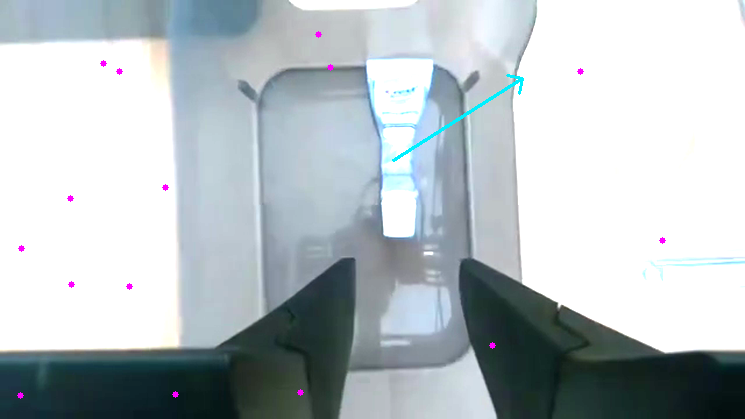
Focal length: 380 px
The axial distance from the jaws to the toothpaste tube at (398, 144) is 9.0 centimetres.
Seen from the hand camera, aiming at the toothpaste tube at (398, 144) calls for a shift up.
